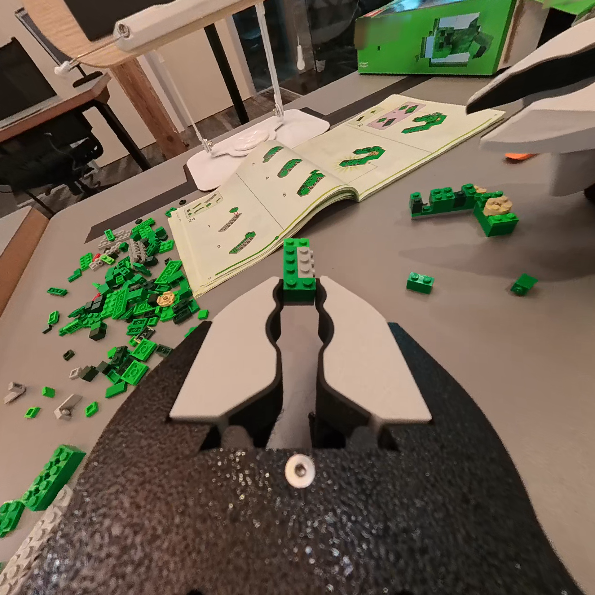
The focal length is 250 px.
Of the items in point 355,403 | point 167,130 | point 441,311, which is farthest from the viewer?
point 167,130

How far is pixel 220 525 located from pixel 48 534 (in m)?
0.189

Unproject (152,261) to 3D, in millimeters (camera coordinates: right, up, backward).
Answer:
(-166, 41, -285)

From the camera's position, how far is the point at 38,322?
28.1 centimetres

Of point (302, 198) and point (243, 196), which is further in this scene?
point (243, 196)

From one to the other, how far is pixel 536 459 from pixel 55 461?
0.906 feet

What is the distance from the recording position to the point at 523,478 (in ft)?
0.365

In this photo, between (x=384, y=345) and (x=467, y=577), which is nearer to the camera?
(x=467, y=577)

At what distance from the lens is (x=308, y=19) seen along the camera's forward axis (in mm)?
2409

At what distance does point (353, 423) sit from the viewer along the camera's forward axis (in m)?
0.068

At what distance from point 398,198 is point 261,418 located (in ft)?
0.803

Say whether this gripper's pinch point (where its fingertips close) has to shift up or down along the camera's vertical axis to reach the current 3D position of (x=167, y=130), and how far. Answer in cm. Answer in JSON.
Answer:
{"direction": "up", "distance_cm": 132.3}

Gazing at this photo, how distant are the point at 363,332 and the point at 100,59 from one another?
41.9 cm

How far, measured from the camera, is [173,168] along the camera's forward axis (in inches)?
18.17

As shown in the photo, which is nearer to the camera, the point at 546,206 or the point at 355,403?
the point at 355,403

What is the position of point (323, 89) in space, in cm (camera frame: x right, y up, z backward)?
(5.3, 41.9, -50.3)

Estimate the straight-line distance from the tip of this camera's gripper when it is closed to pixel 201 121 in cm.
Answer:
393.2

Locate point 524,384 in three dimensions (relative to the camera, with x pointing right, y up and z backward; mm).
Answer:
(120, -46, -132)

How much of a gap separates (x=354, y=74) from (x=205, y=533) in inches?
27.36

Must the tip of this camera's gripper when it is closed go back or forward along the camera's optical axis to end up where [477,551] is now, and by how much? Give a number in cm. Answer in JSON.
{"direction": "back", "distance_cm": 10.4}

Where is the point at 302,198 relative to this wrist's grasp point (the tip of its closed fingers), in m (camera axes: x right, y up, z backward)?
(0.005, 0.090, -0.107)

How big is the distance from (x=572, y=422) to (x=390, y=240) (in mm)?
156

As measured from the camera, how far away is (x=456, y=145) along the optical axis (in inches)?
10.70

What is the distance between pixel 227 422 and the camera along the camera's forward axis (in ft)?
0.207

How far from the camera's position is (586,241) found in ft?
0.554

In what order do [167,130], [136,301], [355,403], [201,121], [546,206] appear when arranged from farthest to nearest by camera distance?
[201,121] → [167,130] → [136,301] → [546,206] → [355,403]

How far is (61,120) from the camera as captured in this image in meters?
1.165
